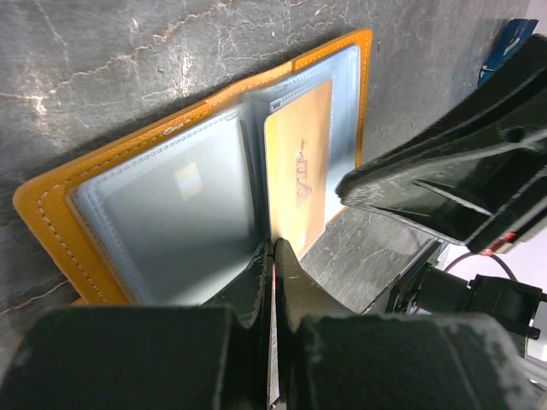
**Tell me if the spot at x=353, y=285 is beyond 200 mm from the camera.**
Yes.

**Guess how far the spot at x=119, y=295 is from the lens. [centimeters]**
10.3 cm.

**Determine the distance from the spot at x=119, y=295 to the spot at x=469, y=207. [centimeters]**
17.5 cm.

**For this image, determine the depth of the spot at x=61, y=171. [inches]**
3.2 in.

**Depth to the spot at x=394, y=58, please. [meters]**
0.213 m.

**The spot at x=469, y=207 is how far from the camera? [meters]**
0.182 m.

